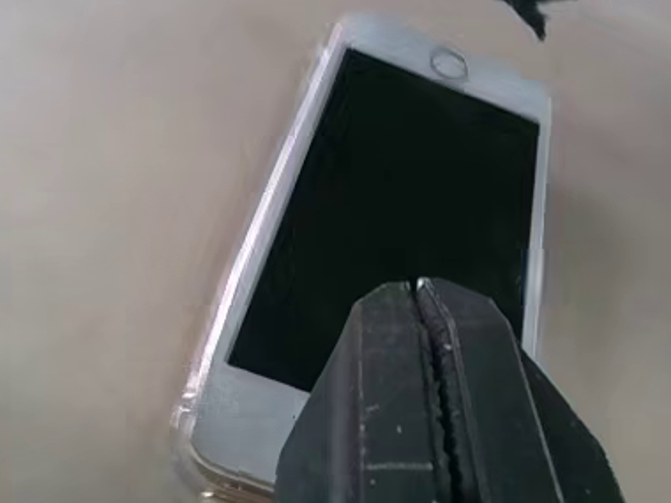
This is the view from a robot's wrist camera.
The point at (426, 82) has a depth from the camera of 0.163 meters.
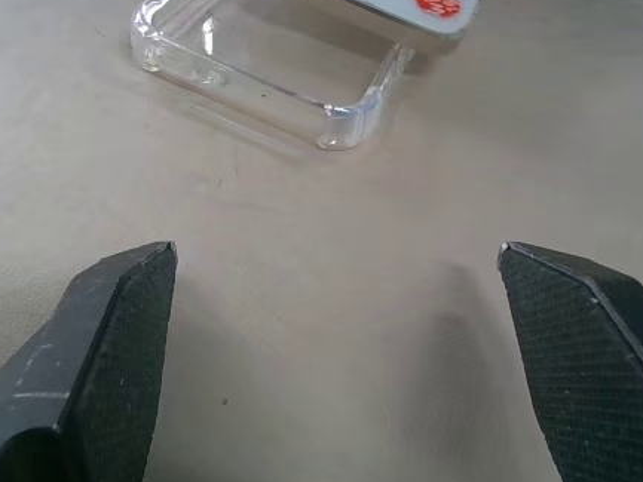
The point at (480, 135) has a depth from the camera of 0.136 meters.
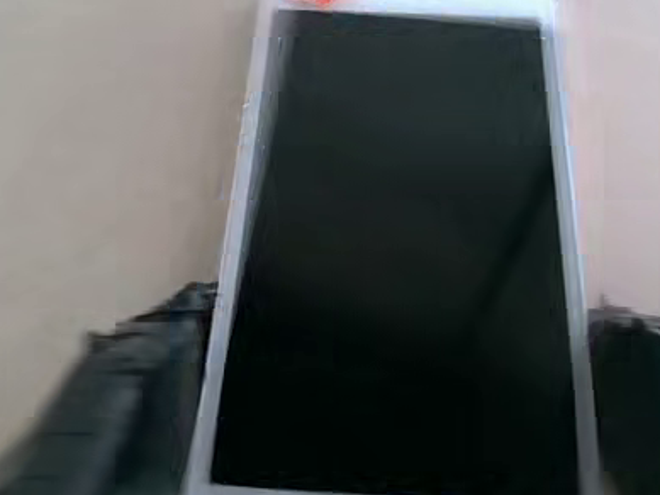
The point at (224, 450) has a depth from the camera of 0.087 meters.
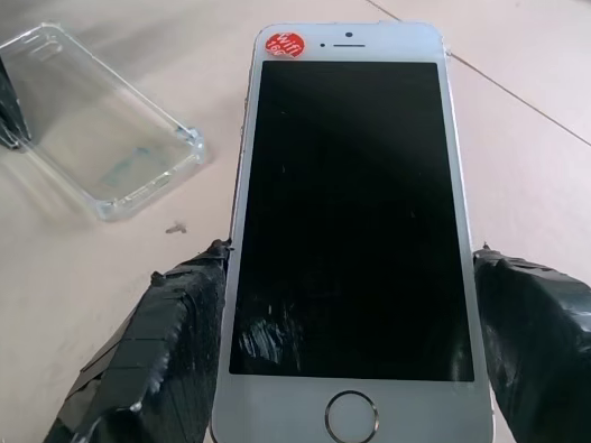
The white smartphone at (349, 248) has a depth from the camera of 0.101 meters.
